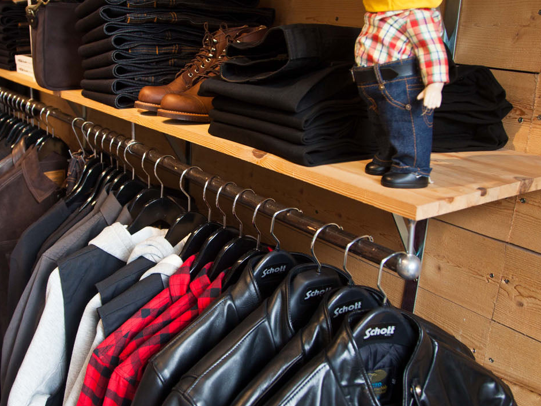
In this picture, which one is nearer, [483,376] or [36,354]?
[483,376]

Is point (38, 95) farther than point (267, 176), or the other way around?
point (38, 95)

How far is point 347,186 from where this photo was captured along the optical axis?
2.76ft

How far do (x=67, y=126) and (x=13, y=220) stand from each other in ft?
3.39

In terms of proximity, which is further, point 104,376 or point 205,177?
point 205,177

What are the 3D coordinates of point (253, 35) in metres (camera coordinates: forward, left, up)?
(1.21, 0.03, 0.33)

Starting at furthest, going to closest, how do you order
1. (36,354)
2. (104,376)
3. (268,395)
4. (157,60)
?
(157,60), (36,354), (104,376), (268,395)

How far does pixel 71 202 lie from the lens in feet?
5.19

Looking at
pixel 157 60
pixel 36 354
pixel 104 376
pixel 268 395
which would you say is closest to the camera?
pixel 268 395

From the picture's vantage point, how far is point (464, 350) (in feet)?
3.32

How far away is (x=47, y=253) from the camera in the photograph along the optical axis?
131cm

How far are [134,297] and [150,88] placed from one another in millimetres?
499

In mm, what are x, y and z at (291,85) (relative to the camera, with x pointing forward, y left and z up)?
(948, -31, 183)

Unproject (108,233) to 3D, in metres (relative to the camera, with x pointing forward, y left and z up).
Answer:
(1.28, 0.35, -0.07)

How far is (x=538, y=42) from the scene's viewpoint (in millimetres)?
1016

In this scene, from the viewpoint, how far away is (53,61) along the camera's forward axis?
1.72 meters

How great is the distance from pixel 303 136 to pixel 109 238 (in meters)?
0.56

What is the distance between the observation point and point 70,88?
1.76 m

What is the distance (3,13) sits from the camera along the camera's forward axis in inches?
93.8

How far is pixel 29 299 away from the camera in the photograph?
1.31m

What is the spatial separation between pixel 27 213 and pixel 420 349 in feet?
4.25

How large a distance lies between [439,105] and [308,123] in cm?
19

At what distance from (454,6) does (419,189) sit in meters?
0.47
